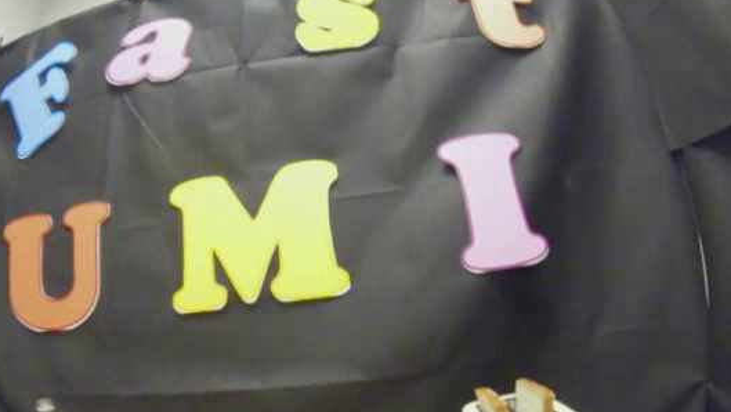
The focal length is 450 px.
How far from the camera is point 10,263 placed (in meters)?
0.783

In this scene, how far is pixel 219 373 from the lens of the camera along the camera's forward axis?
75.3 centimetres

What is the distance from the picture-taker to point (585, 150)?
0.847 meters

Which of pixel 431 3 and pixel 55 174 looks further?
pixel 431 3

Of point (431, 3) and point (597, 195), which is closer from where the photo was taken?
point (597, 195)

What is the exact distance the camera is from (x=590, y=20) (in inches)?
36.75

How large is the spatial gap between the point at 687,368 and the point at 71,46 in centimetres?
179.0

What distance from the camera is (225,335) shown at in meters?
0.781

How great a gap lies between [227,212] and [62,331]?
1.535 feet

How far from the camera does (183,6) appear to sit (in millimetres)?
1024

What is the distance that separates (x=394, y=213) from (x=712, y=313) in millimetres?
699

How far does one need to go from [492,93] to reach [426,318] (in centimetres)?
55.4

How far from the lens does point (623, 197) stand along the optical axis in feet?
2.615

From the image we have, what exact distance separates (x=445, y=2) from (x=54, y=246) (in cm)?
112.4

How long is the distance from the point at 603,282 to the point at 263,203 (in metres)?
0.691

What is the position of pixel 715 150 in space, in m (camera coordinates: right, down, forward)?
(0.682, -0.171, 0.674)

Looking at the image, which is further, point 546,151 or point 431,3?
point 431,3

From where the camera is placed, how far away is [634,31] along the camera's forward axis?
87.3 centimetres

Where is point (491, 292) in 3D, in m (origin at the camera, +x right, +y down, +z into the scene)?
(0.229, 0.173, 0.765)

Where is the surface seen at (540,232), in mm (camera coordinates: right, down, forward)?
(332, 49, 793)

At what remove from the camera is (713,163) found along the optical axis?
2.236 ft
